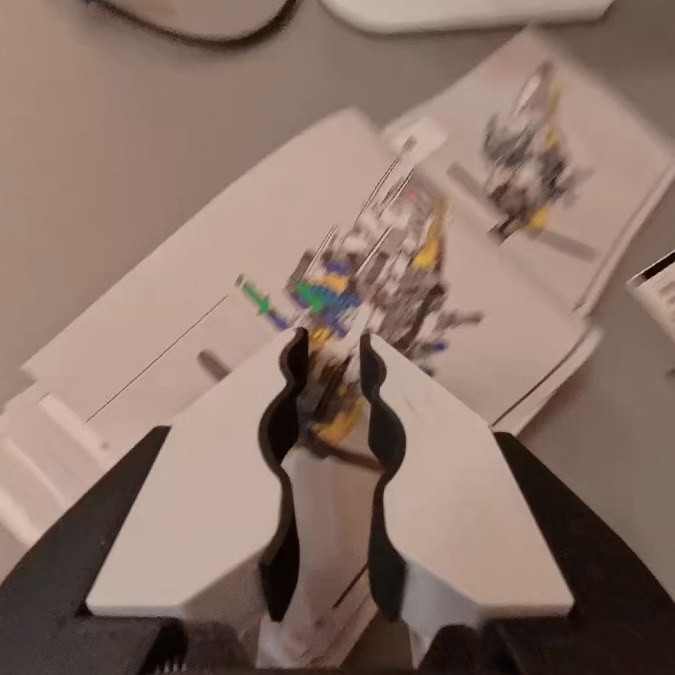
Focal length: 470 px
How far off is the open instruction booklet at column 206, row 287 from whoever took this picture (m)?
About 0.17m.
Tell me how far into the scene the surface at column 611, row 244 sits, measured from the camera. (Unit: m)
Its depth is about 0.25m.
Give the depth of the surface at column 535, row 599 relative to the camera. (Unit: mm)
The camera is 61mm from the surface at column 535, row 599.
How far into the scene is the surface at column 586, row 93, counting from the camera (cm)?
Estimated at 30cm.
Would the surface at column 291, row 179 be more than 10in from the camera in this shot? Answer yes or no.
no
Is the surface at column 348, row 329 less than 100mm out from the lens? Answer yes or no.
no
